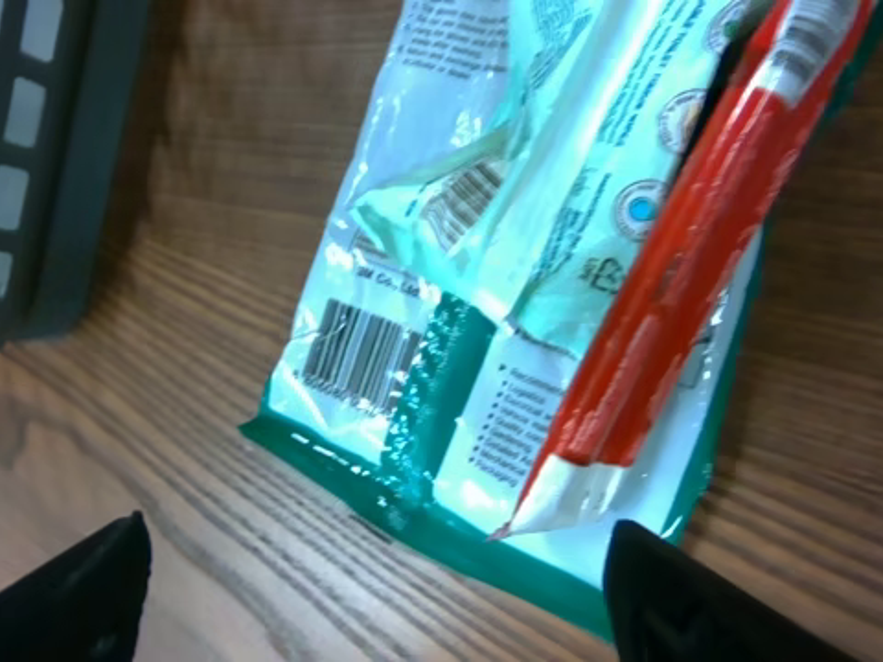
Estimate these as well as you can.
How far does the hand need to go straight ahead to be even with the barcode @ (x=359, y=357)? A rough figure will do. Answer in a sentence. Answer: Along the tool axis, the barcode @ (x=359, y=357) sits beyond the tool tip by 10cm.
